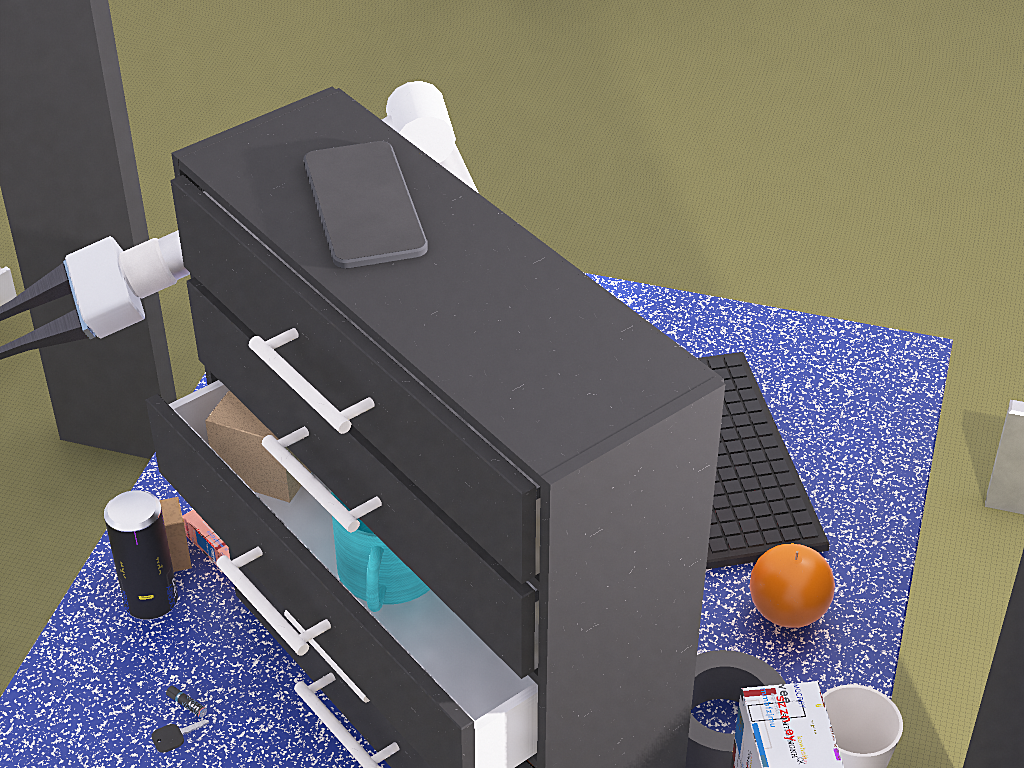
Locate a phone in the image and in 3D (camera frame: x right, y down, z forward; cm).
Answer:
[364,205], at (-11.2, -13.6, 137.0)

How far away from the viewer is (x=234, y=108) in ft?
12.958

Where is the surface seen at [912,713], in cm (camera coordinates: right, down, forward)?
(60.7, 50.0, 272.5)

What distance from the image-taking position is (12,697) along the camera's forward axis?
168.7 cm

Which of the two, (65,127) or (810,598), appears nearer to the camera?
(810,598)

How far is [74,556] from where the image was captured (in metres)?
2.966

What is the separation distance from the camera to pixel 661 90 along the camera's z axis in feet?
13.124

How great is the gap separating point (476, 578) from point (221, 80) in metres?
2.935

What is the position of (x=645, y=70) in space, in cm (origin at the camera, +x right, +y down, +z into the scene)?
(30.2, -70.8, 406.1)

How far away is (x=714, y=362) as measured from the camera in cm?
201.2

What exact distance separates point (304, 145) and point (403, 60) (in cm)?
270.8

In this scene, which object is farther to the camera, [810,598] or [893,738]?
[810,598]

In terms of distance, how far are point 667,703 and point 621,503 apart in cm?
27.7

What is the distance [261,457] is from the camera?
60.84 inches

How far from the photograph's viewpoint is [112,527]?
1.671m

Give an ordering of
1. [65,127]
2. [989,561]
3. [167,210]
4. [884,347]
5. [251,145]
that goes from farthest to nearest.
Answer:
[167,210] > [989,561] > [65,127] > [884,347] > [251,145]

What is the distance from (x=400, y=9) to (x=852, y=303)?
1.428 m

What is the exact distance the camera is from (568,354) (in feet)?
4.114

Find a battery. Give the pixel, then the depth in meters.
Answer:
(186, 701), 1.670 meters
